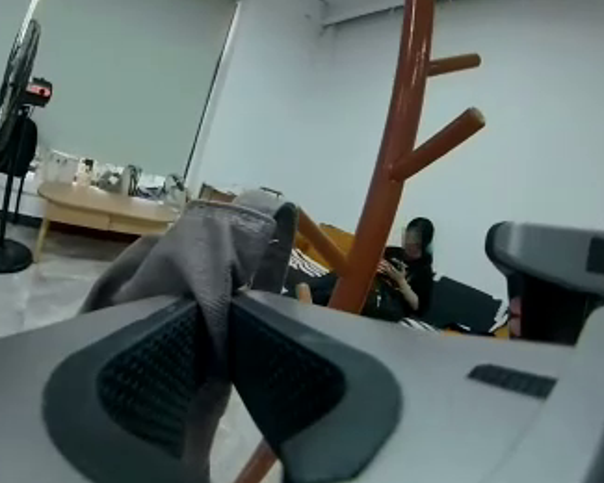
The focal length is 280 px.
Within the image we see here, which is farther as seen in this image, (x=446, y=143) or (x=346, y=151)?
(x=346, y=151)

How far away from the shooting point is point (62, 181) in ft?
5.159

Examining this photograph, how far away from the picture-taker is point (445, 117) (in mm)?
1997

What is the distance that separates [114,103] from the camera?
1.737m

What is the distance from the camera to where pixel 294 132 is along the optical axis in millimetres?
2850

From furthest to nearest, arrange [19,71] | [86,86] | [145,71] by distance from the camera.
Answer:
1. [145,71]
2. [86,86]
3. [19,71]

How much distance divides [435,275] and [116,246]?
2.378 m

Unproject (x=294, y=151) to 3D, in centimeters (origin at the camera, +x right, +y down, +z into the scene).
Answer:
(-5.3, -95.9, 296.7)

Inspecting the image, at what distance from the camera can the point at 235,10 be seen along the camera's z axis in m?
2.069

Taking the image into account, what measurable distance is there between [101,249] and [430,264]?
7.723 ft

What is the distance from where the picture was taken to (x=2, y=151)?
1057 mm

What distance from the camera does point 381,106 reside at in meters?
2.325

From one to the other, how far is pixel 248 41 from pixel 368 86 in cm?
121.6

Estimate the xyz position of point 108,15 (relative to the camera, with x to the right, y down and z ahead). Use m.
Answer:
(-1.468, -1.768, 1.375)

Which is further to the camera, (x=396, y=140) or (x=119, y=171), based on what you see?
(x=119, y=171)

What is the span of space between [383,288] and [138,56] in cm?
251.5

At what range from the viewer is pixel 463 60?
282mm

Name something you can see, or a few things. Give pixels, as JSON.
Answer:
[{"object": "cloth", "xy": [194, 257]}]
